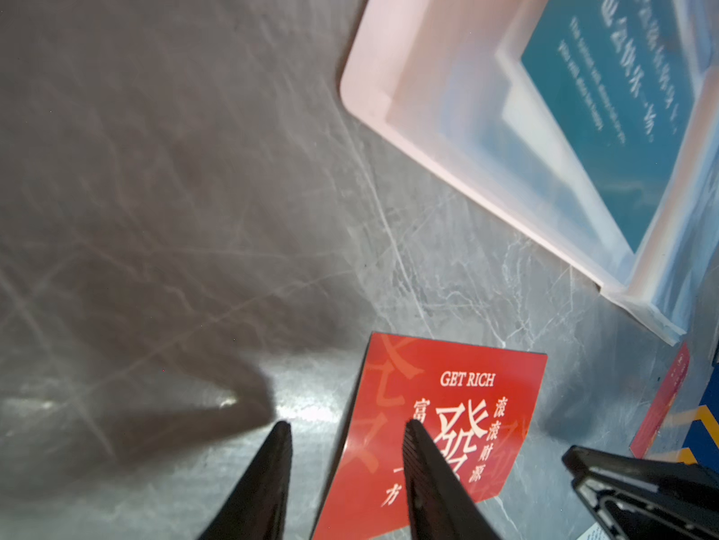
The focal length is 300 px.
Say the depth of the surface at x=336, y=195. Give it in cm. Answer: The camera is 9.5 centimeters from the surface at x=336, y=195.
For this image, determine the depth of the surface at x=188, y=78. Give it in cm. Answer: The depth is 6.8 centimeters.
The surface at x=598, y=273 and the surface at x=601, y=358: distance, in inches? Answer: Around 4.5 inches, point to point.
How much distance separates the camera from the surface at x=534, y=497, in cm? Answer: 24.0 centimeters from the camera.
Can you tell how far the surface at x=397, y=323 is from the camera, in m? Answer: I'd say 0.121 meters.
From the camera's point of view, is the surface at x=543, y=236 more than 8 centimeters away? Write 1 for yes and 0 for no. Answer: 1
